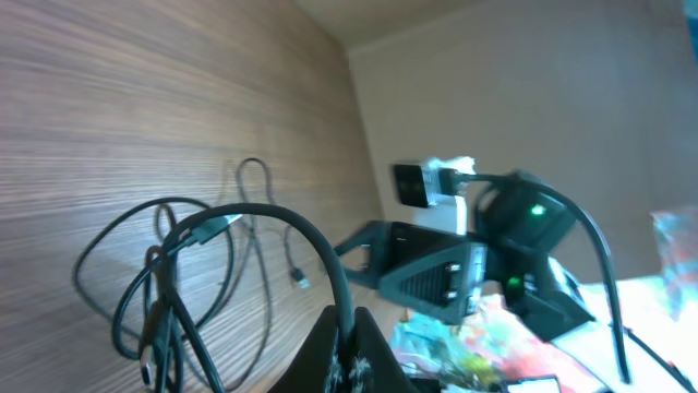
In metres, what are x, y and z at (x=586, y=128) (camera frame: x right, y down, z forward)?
(0.569, -0.167, 0.843)

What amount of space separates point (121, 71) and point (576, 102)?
929mm

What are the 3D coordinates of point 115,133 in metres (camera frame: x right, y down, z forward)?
(-0.200, -0.054, 0.298)

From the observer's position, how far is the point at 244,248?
1.402 feet

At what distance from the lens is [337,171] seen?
763mm

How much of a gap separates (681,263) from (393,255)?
2258mm

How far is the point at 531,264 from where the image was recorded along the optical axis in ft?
1.098

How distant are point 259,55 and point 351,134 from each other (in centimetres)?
38.6

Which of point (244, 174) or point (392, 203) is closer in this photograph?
point (244, 174)

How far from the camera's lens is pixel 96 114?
0.287 metres

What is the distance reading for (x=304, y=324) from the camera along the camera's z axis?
1.694 ft

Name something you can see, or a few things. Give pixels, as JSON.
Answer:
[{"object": "thin dark cables", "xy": [164, 284]}]

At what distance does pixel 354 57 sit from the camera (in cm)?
103.4

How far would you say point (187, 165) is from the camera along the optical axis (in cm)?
36.7

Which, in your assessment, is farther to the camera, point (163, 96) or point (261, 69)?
point (261, 69)

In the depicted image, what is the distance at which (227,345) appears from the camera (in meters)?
0.367

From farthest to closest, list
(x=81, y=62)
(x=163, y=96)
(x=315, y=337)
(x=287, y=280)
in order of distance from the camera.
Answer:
(x=287, y=280)
(x=163, y=96)
(x=81, y=62)
(x=315, y=337)

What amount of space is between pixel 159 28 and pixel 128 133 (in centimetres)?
13.6
